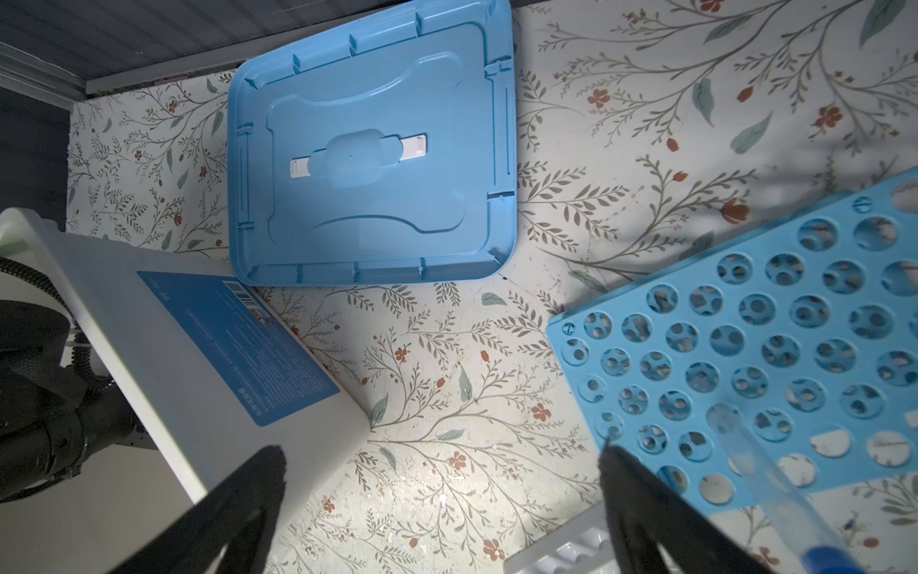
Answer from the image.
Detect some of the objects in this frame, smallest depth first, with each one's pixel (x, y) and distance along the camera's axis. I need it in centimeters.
clear plastic test tube: [819, 550], 10.3 cm
blue plastic lid: [380, 147], 32.5 cm

